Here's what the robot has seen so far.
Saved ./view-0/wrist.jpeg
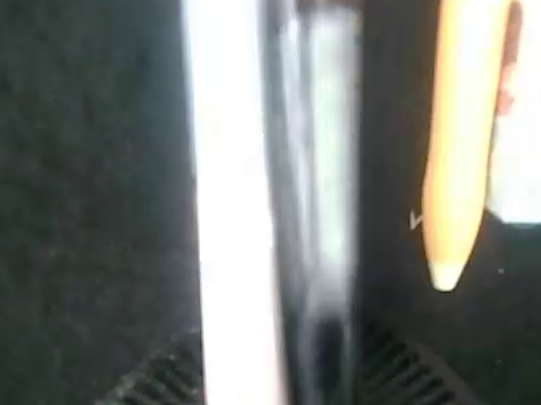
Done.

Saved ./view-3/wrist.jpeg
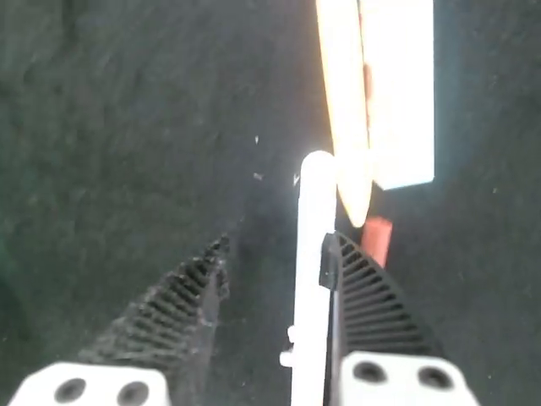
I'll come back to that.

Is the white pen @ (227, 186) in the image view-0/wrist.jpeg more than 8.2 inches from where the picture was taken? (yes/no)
no

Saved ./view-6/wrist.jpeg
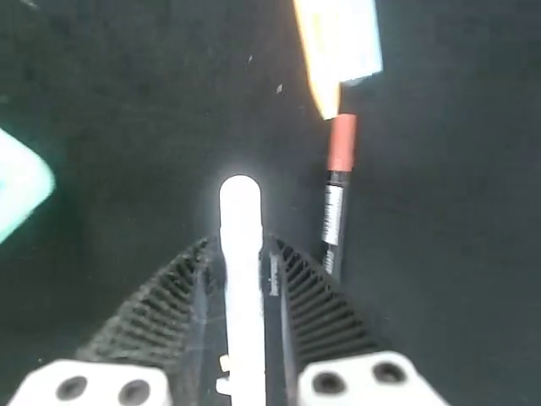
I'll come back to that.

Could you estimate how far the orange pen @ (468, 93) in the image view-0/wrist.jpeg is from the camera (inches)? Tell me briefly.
About 4.1 inches.

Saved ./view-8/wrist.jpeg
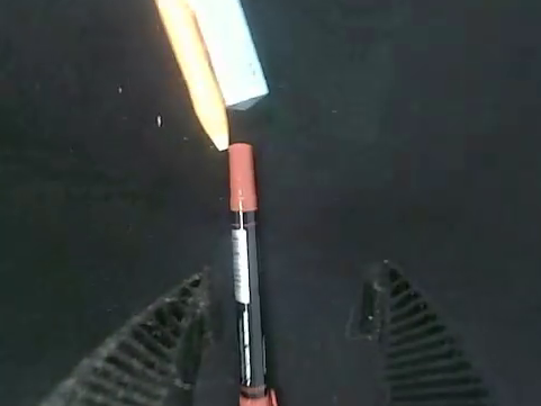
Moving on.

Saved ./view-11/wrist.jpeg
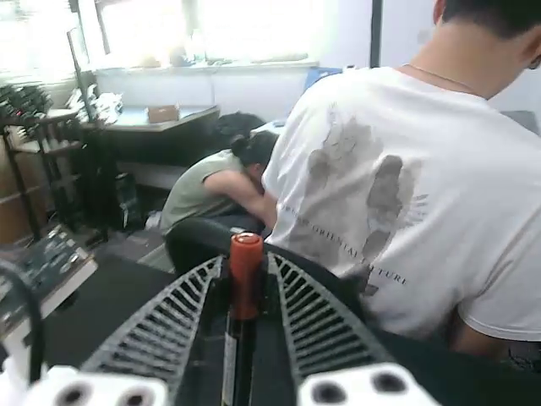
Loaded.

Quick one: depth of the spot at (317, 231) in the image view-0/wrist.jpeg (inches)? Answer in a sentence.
Its depth is about 3.7 inches.

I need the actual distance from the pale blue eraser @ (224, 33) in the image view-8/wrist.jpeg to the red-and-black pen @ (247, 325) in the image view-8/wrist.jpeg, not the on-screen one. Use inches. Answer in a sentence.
It comes to 4.4 inches.

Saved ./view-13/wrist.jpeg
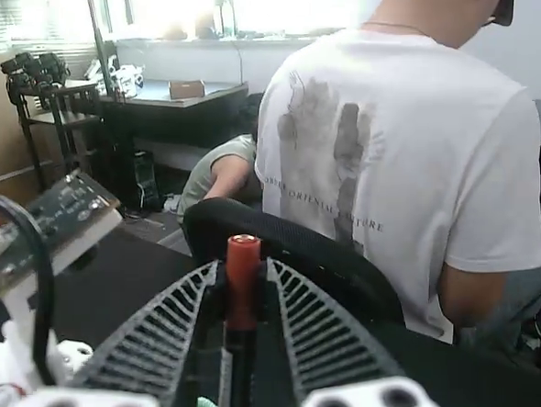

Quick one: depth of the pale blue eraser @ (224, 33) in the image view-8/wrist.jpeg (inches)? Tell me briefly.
Approximately 7.7 inches.

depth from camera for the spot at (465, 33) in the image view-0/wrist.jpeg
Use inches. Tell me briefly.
Approximately 4.0 inches.

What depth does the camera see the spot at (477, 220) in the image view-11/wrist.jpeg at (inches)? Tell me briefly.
Maybe 17.9 inches.

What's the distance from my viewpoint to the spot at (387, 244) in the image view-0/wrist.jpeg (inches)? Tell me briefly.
Estimated at 4.6 inches.

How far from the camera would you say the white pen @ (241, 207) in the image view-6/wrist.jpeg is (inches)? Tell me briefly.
Roughly 5.1 inches.

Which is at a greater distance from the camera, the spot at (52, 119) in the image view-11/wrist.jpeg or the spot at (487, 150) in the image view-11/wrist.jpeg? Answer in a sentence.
The more distant is the spot at (52, 119) in the image view-11/wrist.jpeg.

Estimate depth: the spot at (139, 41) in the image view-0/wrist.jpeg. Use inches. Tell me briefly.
4.3 inches or so.

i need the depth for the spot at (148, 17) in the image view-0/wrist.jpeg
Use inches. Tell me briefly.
4.3 inches or so.

